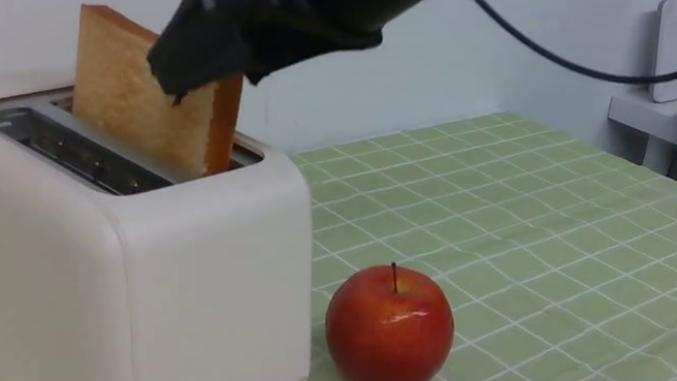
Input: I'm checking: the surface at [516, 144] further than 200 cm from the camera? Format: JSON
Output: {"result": false}
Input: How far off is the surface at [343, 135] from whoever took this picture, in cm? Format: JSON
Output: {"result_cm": 101.3}
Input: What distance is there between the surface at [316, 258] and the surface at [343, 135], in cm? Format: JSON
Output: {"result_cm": 27.8}
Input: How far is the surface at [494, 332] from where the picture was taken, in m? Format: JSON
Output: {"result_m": 0.680}
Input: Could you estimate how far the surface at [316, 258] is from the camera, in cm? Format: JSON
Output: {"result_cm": 76.1}
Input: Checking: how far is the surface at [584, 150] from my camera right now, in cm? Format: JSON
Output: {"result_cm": 108.7}
